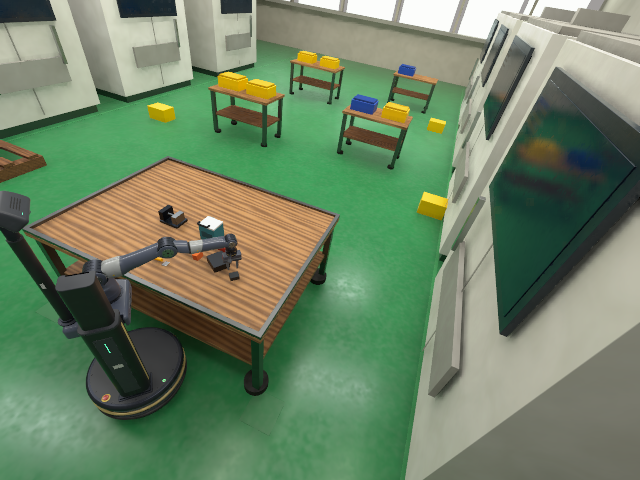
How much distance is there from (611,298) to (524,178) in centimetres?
94.9

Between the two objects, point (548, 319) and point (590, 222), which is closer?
point (590, 222)

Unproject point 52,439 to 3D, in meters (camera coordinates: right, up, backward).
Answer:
(-1.669, -1.245, -1.916)

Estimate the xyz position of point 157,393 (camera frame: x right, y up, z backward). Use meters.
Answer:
(-1.038, -0.981, -1.962)

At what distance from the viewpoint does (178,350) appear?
2.188 metres

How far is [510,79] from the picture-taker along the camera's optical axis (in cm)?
283.6

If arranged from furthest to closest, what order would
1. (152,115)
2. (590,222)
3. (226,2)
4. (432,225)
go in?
(226,2) → (152,115) → (432,225) → (590,222)

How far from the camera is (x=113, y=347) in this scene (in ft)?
5.181

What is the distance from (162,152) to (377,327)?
13.779ft

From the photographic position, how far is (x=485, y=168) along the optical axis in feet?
9.423

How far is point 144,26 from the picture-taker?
586.6 cm

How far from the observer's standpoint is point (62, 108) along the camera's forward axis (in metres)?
5.053

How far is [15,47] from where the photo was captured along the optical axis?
4.243m

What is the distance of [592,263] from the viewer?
0.911m

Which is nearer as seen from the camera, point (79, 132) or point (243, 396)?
point (243, 396)

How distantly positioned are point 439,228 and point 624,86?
10.537ft

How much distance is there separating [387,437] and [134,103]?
279.72 inches

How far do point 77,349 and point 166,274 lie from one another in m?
1.132

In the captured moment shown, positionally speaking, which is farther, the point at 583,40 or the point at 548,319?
the point at 583,40

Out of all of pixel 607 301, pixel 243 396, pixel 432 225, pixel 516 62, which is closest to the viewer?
pixel 607 301

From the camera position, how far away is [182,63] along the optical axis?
6.977 meters

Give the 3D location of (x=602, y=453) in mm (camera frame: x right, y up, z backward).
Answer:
(896, -677, -974)

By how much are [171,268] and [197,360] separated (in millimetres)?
852
